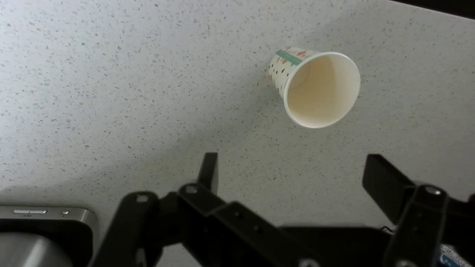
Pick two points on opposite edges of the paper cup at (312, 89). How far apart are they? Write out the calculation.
True size ≈ 8.6 cm
Opposite edges: (307, 128), (317, 52)
Apparent size = √((317 − 307)² + (128 − 52)²) = 77 px
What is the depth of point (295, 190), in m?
0.512
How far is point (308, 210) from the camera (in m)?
0.545
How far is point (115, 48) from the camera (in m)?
0.340
